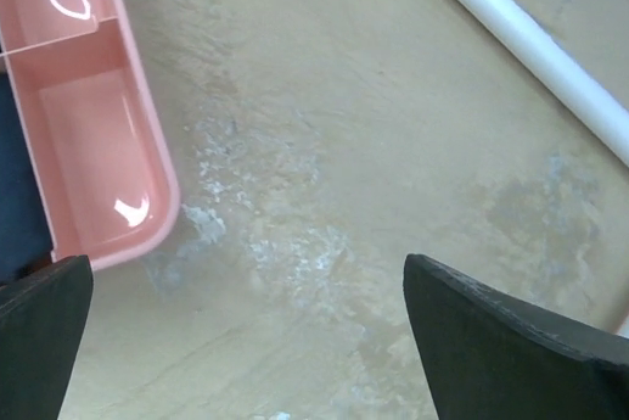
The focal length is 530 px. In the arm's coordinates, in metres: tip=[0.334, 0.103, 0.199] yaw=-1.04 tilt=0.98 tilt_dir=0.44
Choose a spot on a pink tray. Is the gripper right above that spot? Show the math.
Pink tray: pixel (71, 60)
Where the gripper would land: (206, 264)
Offset right in the image ~ -0.082 m
Offset up in the image ~ 0.114 m
Image right, in the arm's axes = (cos(yaw), sin(yaw)) = (cos(-1.04), sin(-1.04)) = (0.506, -0.862)
Image up, in the arm's axes = (-sin(yaw), cos(yaw)) = (0.862, 0.506)
Move = offset right * image right + offset up * image up = -0.082 * (0.506, -0.862) + 0.114 * (0.862, 0.506) = (0.057, 0.128) m
Target = tip + move = (0.334, 0.103) + (0.057, 0.128) = (0.391, 0.231) m
Distance to move = sqrt(0.057**2 + 0.128**2) = 0.140 m
Lined up (within 0.02 m)? 0.140 >= 0.02, so no
